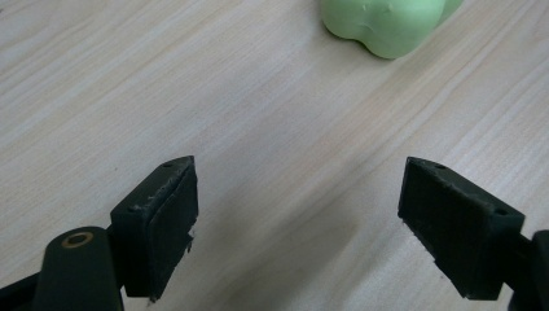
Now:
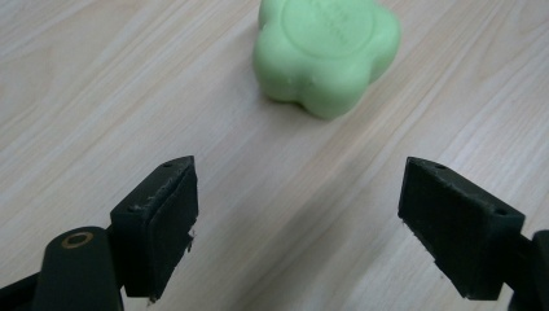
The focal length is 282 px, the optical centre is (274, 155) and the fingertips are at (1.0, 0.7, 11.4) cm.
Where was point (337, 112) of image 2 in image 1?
[402, 48]
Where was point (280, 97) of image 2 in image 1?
[342, 34]
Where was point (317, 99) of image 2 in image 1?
[388, 29]
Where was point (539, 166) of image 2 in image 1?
out of view
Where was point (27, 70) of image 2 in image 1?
out of view
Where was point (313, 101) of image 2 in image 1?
[383, 32]
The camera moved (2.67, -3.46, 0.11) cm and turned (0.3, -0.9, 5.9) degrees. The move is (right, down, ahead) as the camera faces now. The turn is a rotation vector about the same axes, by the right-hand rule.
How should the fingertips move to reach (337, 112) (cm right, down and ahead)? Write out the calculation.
Match in image 1: (402, 48)
Lens distortion: small
With the camera's turn undone = (402, 48) rotated by (-0.3, 0.9, -5.9) degrees = (395, 36)
Disparity in y = 36 - 112 = -76 px
Pixels from centre = 36 - 155 = -119 px
Depth = (focal length * move down - pixels from centre * move ahead) / disparity = (282 * (-3.46) - (-119) * 0.11) / (-76) = (-975.72 - (-13.09)) / (-76) = -962.63 / (-76) = 12.7 cm
Right of the camera = (x - centre x) * depth / focal length = (337 - 274) * 12.7 / 282 = 2.8 cm
Down from the camera = (y - centre y) * depth / focal length = (112 - 155) * 12.7 / 282 = -1.9 cm
Offset = (right, down, depth) - fingertips = (2.8, -1.9, 12.7) - (1.0, 0.7, 11.4) = (1.8, -2.6, 1.3) cm
Would closing now pinch that exact spot? no
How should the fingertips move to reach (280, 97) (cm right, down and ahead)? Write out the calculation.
Match in image 1: (342, 34)
Lens distortion: small
With the camera's turn undone = (342, 34) rotated by (-0.3, 0.9, -5.9) degrees = (334, 29)
Disparity in y = 29 - 97 = -68 px
Pixels from centre = 29 - 155 = -126 px
Depth = (focal length * move down - pixels from centre * move ahead) / disparity = (282 * (-3.46) - (-126) * 0.11) / (-68) = (-975.72 - (-13.86)) / (-68) = -961.86 / (-68) = 14.1 cm
Right of the camera = (x - centre x) * depth / focal length = (280 - 274) * 14.1 / 282 = 0.3 cm
Down from the camera = (y - centre y) * depth / focal length = (97 - 155) * 14.1 / 282 = -2.9 cm
Offset = (right, down, depth) - fingertips = (0.3, -2.9, 14.1) - (1.0, 0.7, 11.4) = (-0.7, -3.6, 2.7) cm
Would closing now pinch that exact spot? no
